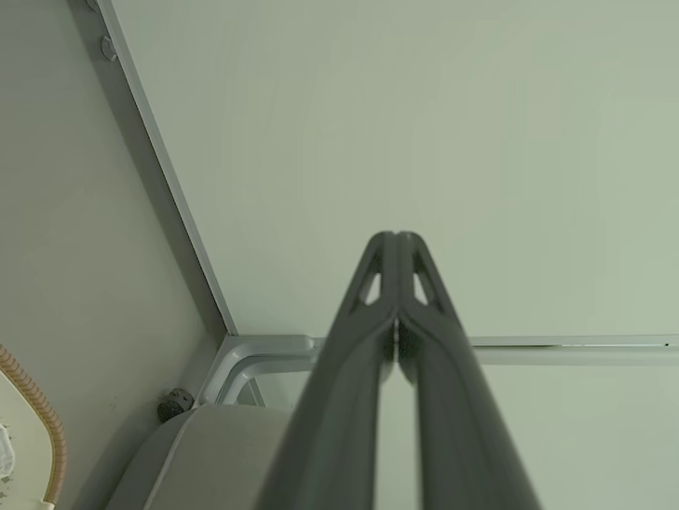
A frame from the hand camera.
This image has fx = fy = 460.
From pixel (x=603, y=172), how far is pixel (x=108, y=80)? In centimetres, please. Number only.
79.0
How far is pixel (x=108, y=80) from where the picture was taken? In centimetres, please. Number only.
76.4
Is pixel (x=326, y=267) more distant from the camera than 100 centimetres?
No.
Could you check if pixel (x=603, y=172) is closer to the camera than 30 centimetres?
No.
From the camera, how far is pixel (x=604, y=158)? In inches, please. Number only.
24.2
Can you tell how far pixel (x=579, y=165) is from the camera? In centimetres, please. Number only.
62.9
